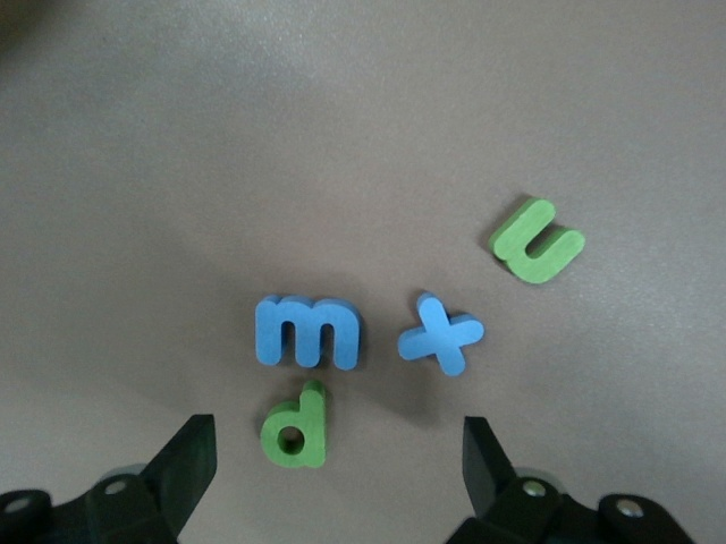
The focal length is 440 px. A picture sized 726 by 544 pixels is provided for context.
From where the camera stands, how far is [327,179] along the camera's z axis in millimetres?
150

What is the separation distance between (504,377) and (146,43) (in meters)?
0.169

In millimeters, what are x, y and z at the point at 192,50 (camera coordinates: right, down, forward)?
(-57, -74, 143)

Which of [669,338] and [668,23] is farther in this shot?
[669,338]

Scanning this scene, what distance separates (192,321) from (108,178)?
5.8 cm

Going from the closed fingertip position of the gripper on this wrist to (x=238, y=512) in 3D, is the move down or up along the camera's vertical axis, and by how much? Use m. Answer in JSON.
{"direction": "down", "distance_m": 0.034}

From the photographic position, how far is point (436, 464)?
170mm

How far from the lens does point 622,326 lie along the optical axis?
157 millimetres

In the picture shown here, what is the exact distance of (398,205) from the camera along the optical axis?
0.151m

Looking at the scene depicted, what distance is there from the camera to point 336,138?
147 mm

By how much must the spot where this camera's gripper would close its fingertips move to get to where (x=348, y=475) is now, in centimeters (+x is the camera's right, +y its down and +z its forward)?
(0.3, 1.6, 0.9)

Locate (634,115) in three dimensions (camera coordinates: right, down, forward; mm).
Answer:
(87, -53, 142)

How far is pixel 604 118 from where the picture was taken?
0.468 feet

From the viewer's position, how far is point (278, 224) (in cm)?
15.4

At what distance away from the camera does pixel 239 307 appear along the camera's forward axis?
0.160 metres

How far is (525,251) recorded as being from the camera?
15.1 cm

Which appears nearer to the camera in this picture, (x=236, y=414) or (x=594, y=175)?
(x=594, y=175)

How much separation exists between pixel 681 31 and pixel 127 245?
0.197 metres

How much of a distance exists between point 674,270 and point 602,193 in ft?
0.125

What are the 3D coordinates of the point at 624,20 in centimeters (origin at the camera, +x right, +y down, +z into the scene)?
(8.1, -8.0, 13.7)

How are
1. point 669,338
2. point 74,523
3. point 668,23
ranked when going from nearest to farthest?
point 74,523
point 668,23
point 669,338

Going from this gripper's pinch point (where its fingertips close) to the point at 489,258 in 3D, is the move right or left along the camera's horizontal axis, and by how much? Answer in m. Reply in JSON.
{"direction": "right", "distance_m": 0.053}

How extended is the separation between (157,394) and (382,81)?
5.58 inches

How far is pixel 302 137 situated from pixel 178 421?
118 mm

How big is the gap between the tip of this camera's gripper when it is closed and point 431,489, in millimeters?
43

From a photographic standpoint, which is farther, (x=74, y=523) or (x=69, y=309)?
(x=69, y=309)

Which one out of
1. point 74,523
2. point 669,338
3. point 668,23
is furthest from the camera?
point 669,338
